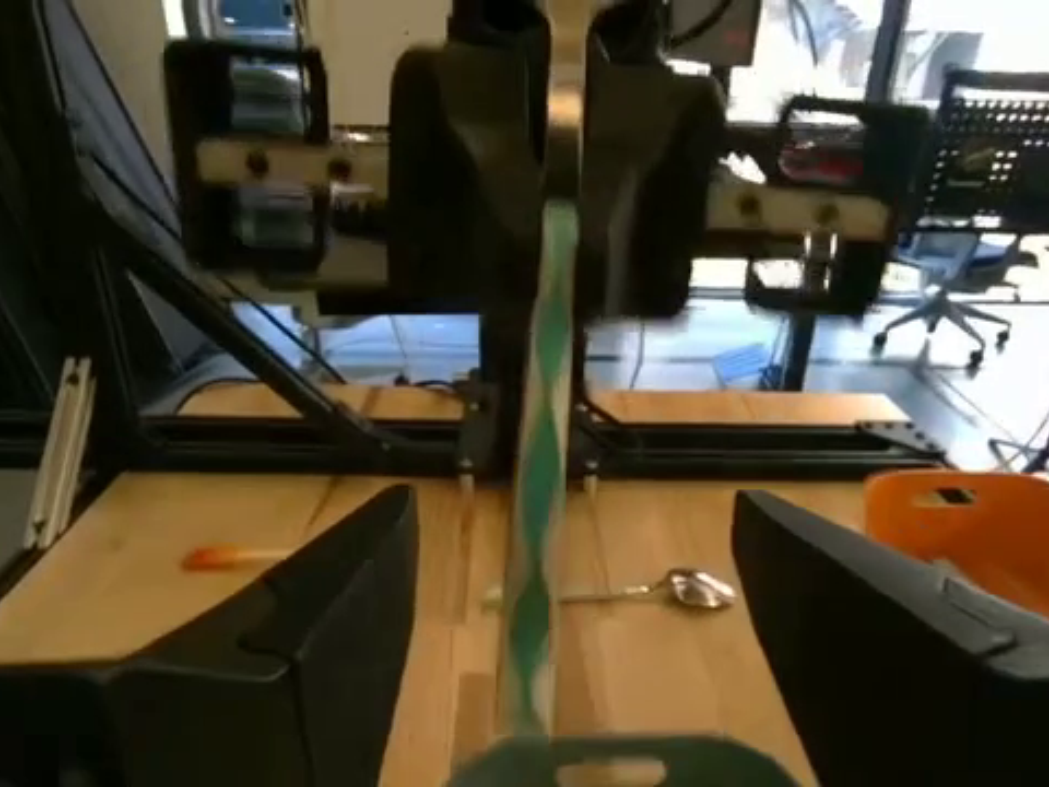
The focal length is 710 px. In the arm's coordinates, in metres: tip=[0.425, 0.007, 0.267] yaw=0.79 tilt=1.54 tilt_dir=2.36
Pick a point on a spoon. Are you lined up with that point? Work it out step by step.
Spoon: pixel (700, 591)
Going straight down, the gripper lands: below the picture
Offset right in the picture ≈ 0.117 m
Offset up in the picture ≈ 0.309 m
Picture right, in the arm's axes = (cos(yaw), sin(yaw)) = (cos(0.79), sin(0.79)) = (0.704, 0.710)
Picture up, in the arm's axes = (-sin(yaw), cos(yaw)) = (-0.710, 0.704)
Move = offset right * picture right + offset up * picture up = 0.117 * (0.704, 0.710) + 0.309 * (-0.710, 0.704) = (-0.137, 0.301) m
New position = tip + move = (0.425, 0.007) + (-0.137, 0.301) = (0.288, 0.308) m
Length of the move = sqrt((-0.137)^2 + 0.301^2) = 0.331 m
Lined up (within 0.02 m)? 0.331 >= 0.02, so no
